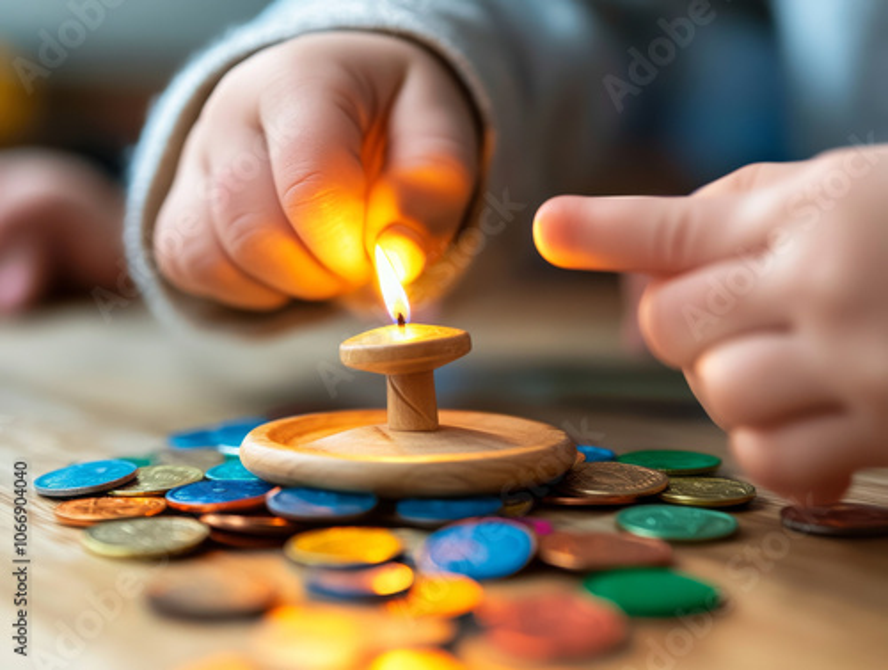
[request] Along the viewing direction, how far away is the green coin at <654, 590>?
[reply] From where the picture was taken, the green coin at <654, 590> is about 231 mm away.
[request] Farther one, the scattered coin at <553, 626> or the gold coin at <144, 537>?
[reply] Out of the scattered coin at <553, 626> and the gold coin at <144, 537>, the one further from the camera is the gold coin.
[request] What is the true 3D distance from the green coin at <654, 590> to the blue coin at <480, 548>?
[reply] Taking depth into account, the green coin at <654, 590> and the blue coin at <480, 548> are 35 mm apart.
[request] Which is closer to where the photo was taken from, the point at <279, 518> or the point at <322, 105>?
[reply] In the depth comparison of the point at <279, 518> and the point at <322, 105>, the closer one is the point at <279, 518>.
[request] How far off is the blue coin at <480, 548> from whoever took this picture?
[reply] The blue coin at <480, 548> is at a depth of 247 mm.
